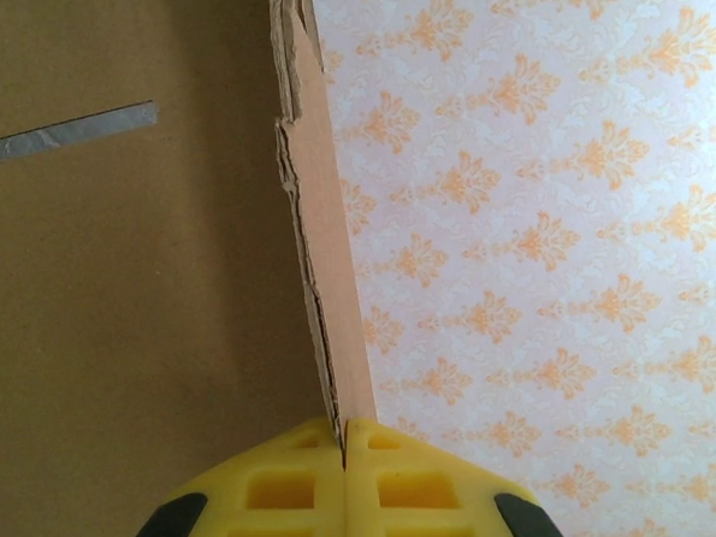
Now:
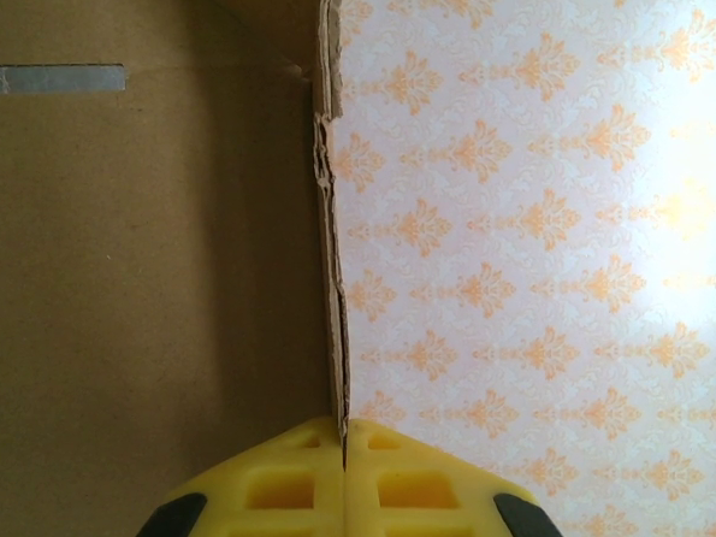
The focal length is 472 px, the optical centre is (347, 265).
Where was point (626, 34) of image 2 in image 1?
out of view
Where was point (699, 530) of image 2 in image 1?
out of view
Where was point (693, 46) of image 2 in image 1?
out of view
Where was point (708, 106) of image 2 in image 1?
out of view
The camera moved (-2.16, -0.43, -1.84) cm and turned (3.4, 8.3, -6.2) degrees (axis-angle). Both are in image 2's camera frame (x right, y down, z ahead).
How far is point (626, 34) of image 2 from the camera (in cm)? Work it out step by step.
Match in image 1: out of view, so can't triangulate
Depth ≈ 42.0 cm
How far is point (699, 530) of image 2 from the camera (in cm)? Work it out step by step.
Match in image 1: out of view, so can't triangulate
Depth ≈ 51.4 cm
